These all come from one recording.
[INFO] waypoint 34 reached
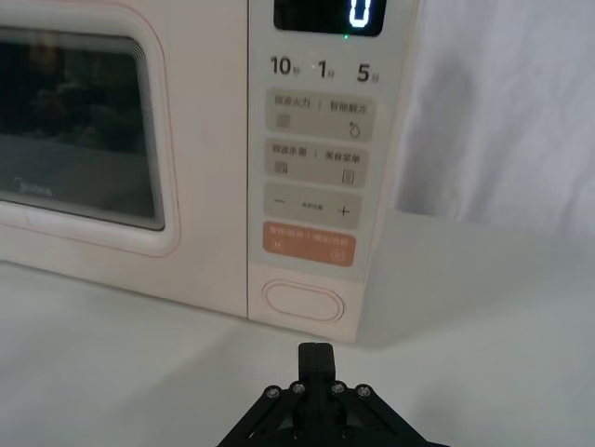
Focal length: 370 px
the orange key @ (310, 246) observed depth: 0.229 m
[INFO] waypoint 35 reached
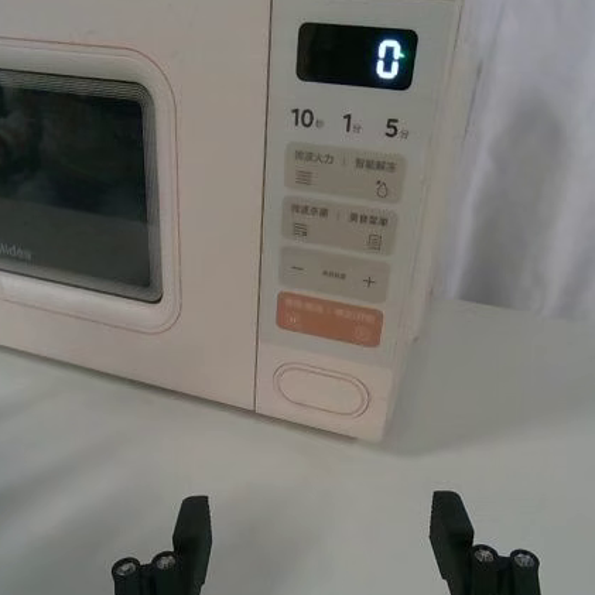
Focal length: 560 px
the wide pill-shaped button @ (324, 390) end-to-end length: 0.057 m
